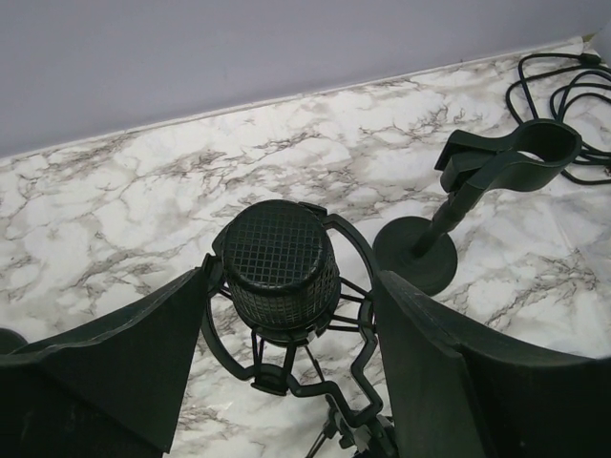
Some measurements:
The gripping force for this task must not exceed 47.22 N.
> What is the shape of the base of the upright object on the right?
A flat, round disc
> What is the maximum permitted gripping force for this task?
47.22 N
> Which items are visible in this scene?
A microphone in a mount, a stand with a clip, a coiled cable and two gripper fingers are visible.
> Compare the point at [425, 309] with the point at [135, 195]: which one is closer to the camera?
The point at [425, 309].
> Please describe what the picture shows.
A black mesh-headed microphone in an open-framed mount is positioned between two dark gripper fingers above a white marble-patterned surface, with a small clip stand and a coiled cable to the right.
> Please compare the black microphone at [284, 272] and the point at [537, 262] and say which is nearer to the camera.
The black microphone at [284, 272].
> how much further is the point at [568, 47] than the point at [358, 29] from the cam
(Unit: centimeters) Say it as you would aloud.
Thirteen centimetres.
